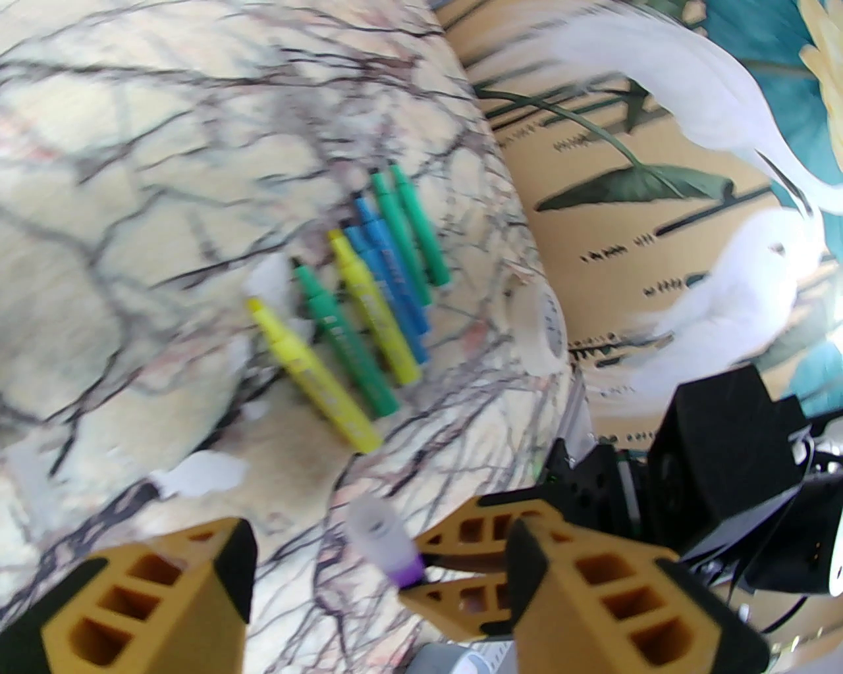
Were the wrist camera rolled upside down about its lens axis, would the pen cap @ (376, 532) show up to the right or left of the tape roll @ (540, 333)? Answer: right
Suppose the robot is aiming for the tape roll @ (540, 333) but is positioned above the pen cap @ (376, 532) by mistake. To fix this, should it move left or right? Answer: right
